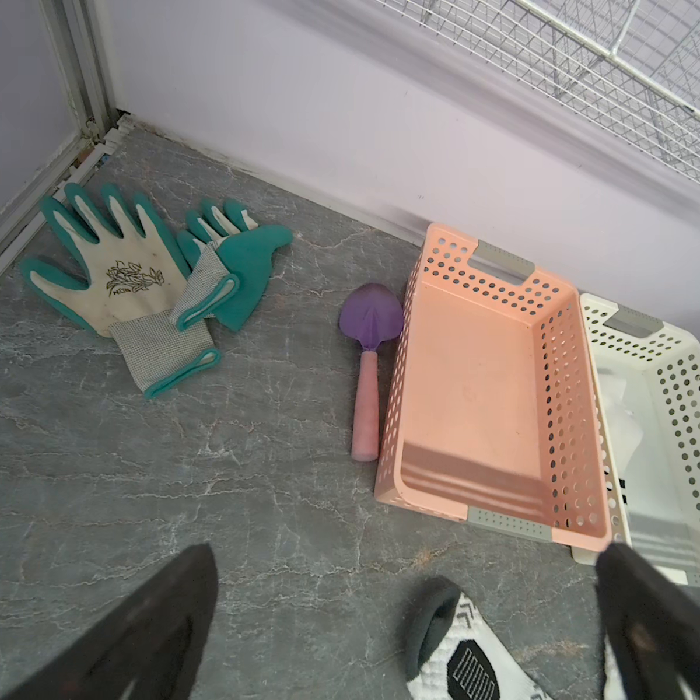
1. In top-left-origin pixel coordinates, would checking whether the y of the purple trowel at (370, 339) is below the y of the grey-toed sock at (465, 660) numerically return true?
yes
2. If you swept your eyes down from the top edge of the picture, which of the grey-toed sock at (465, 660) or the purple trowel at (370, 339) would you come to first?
the purple trowel
